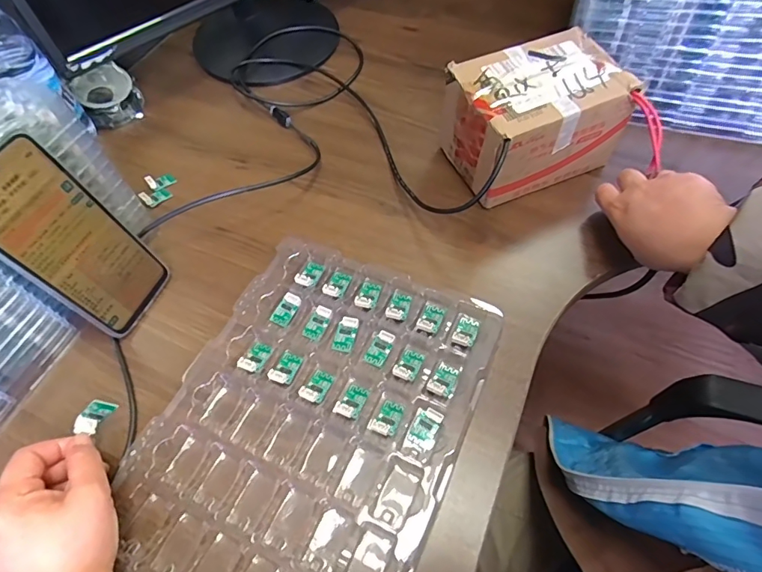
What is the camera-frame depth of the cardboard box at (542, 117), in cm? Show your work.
Opposite edges: (441, 148), (636, 76)
True size across the line of sight ~ 20.5 cm
Size in the image = sqrt((636 - 441)**2 + (148 - 76)**2) = 208 px
Focal length ~ 460 px
Depth = focal length * true size / size in the image = 460 * 20.5 / 208 = 45.3 cm
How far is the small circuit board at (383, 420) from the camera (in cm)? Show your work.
Opposite edges: (394, 400), (379, 435)
True size across the line of sight ~ 2.8 cm
Size in the image = sqrt((394 - 379)**2 + (435 - 400)**2) = 38 px
Depth = focal length * true size / size in the image = 460 * 2.8 / 38 = 33.9 cm
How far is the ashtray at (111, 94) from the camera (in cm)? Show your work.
Opposite edges: (91, 69), (126, 123)
True size across the line of sight ~ 7.7 cm
Size in the image = sqrt((126 - 91)**2 + (123 - 69)**2) = 64 px
Depth = focal length * true size / size in the image = 460 * 7.7 / 64 = 55.3 cm
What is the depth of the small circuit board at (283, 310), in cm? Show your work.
Opposite edges: (295, 294), (276, 325)
True size across the line of sight ~ 3.1 cm
Size in the image = sqrt((295 - 276)**2 + (325 - 294)**2) = 36 px
Depth = focal length * true size / size in the image = 460 * 3.1 / 36 = 39.6 cm
